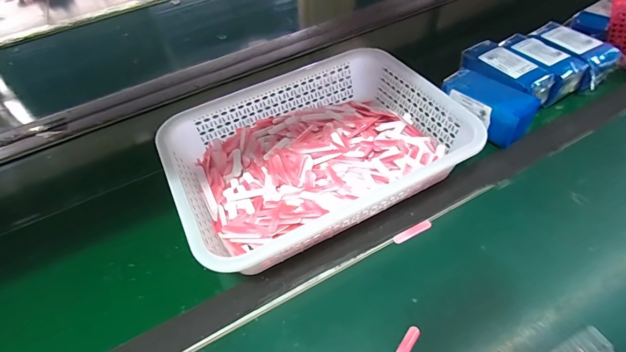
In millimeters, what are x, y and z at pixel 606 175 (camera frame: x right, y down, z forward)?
(377, 0, 458)

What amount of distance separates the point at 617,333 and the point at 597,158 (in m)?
0.246

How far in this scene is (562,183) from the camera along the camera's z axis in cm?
45.6

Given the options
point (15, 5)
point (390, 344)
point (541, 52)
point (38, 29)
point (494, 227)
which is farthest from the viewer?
point (15, 5)

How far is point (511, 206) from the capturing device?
43.9cm

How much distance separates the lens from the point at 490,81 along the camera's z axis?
1.696 feet

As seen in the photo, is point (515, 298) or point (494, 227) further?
point (494, 227)

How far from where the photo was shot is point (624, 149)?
1.590 ft

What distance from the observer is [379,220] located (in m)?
0.440

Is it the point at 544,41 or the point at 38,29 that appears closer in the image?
the point at 544,41

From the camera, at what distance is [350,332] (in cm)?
35.7

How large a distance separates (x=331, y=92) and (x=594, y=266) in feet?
1.325

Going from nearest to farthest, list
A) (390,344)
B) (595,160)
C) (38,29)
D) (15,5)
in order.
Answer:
(390,344), (595,160), (38,29), (15,5)

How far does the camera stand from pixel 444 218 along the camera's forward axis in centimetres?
43.5

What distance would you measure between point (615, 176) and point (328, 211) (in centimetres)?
37.2

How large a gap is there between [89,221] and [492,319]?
52.3 cm

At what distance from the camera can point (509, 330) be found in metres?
0.350

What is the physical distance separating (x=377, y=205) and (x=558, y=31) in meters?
0.459

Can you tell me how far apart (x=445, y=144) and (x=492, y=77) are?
14.7 centimetres

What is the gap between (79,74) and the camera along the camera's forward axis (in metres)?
0.747

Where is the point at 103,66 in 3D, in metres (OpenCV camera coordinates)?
(-0.449, -0.236, 0.767)

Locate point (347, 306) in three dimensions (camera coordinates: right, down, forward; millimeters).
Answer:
(36, 136, 374)

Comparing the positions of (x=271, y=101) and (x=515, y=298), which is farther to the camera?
(x=271, y=101)
